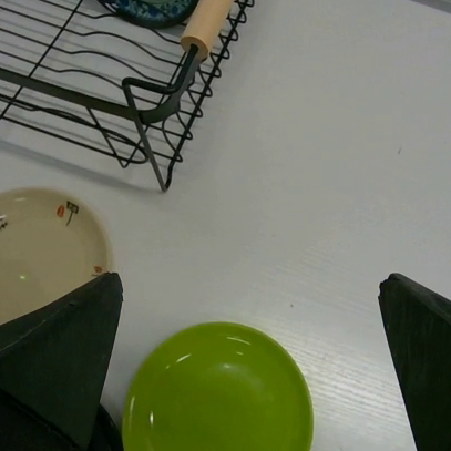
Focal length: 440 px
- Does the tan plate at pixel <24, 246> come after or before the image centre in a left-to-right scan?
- Before
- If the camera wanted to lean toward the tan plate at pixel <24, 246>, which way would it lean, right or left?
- Left
